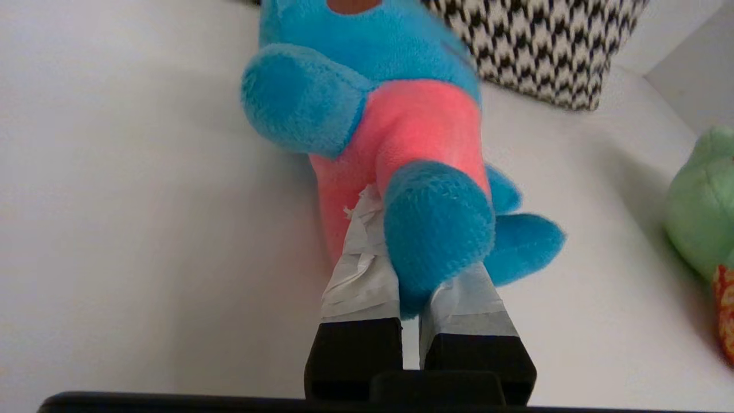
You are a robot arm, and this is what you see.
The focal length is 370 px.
<question>I'd like to know the distance between pixel [672, 160] and pixel [561, 109]. Measure in centimeters. Leave out the unit.</question>
<answer>16.1</answer>
<question>Estimate the true distance between pixel [334, 57] and pixel [647, 119]. Measure in centimeters. Leave out the unit.</question>
<answer>50.8</answer>
<question>At what distance from the camera does pixel [710, 315] appear (centimeters)? Leave out the unit.</question>
<answer>26.8</answer>
<question>Less than 35 centimeters from the camera: is that where pixel [90, 246] is? Answer yes or no.</question>
<answer>yes</answer>
<question>Let me know the depth of pixel [561, 109]. Measure in centimeters. Leave out the unit.</question>
<answer>39.6</answer>
